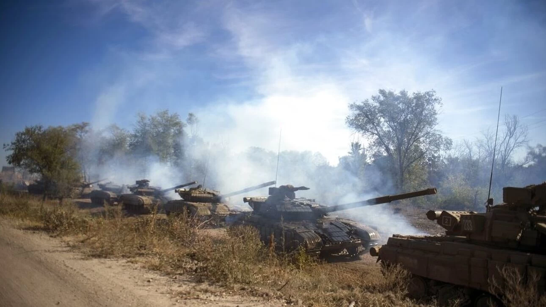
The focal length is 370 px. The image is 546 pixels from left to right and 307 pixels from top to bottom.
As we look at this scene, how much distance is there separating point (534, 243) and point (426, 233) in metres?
10.5

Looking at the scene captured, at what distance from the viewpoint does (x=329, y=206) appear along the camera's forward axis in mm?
14289

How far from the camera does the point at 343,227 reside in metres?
13.2

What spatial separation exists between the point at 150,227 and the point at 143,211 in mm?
13323

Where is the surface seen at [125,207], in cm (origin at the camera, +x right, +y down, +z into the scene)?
(-919, 339, 2312)

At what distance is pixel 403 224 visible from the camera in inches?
766

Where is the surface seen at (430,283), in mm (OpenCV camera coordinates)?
(3523, 2902, 8289)

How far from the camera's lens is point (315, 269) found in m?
9.19

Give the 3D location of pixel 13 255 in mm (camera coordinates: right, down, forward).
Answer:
(-5306, 2093, 7559)

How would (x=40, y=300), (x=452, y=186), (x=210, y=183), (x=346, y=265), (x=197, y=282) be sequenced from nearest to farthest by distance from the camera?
(x=40, y=300)
(x=197, y=282)
(x=346, y=265)
(x=452, y=186)
(x=210, y=183)

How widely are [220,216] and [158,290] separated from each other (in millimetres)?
12551

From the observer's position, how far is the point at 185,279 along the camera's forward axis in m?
6.82

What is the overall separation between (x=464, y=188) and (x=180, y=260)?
793 inches

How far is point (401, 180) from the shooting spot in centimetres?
2647

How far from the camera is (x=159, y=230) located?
10203mm

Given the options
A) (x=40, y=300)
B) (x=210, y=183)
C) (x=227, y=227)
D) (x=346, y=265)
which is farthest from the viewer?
(x=210, y=183)

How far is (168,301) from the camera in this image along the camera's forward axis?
5.48 metres

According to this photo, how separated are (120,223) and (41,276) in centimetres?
376

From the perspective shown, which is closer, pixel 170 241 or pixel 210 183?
pixel 170 241

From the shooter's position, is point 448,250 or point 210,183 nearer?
point 448,250

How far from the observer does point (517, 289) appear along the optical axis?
18.2 ft

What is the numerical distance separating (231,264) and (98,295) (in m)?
2.33
